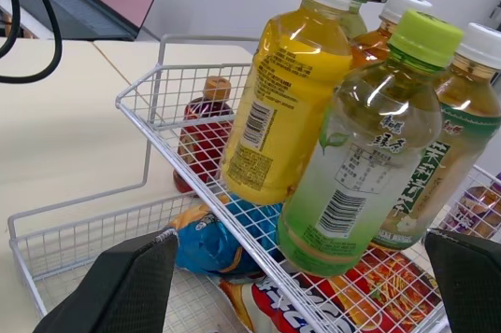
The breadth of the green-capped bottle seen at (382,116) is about 5.5 cm.
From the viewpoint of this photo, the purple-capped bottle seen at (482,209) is 47.1 cm away.
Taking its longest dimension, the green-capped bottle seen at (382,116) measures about 15.8 cm.
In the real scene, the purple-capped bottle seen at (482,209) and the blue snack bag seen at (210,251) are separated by 36.8 cm, point to point.
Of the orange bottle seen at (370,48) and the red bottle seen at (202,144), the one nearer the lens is the orange bottle.
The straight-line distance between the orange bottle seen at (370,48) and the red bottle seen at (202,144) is 22.7 cm.
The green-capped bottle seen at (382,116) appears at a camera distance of 17.2 cm.
